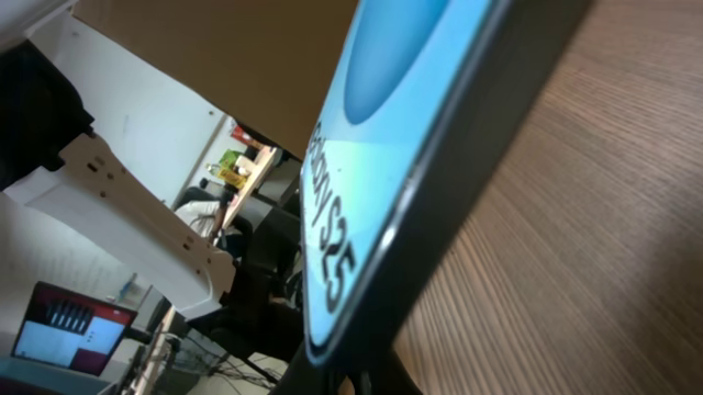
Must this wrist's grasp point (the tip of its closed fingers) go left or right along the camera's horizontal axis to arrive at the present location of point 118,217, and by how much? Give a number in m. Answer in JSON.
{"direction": "left", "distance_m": 0.193}

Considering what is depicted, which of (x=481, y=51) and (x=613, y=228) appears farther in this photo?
(x=613, y=228)

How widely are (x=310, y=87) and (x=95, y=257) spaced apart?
9.815 feet

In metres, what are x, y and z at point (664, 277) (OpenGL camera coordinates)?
(0.178, -0.045, -0.198)

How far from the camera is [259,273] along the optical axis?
0.436 meters

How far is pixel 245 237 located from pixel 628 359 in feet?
8.505

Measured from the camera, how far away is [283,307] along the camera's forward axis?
44.2cm

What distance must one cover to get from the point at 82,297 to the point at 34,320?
8.60 inches

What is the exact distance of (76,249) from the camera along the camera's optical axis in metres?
2.833

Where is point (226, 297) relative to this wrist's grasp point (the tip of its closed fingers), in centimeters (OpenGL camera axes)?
(-12.6, -7.0, -27.4)

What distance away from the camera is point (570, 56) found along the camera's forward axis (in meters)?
0.338

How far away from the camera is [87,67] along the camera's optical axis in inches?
90.20

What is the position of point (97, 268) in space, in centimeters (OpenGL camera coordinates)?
(-208.6, -59.8, -293.4)

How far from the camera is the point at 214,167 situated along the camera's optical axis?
8.090ft

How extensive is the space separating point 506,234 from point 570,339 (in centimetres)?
9.9

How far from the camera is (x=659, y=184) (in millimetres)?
223

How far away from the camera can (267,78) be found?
774 mm

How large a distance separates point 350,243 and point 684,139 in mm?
281

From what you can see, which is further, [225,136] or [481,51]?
[225,136]

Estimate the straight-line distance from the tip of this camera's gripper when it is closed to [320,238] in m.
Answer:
0.047

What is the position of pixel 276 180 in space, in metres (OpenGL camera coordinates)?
(-0.528, 0.118, -2.621)

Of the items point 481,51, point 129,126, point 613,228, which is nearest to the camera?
point 481,51

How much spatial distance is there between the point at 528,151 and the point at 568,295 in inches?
5.54

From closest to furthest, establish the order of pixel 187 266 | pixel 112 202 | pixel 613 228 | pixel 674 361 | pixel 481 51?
pixel 481 51 < pixel 674 361 < pixel 613 228 < pixel 112 202 < pixel 187 266

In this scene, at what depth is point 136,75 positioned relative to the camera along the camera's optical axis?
2.365m

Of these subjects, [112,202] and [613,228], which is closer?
[613,228]

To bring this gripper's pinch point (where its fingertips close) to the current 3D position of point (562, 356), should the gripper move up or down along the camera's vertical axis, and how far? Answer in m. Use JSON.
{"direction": "down", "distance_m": 0.065}
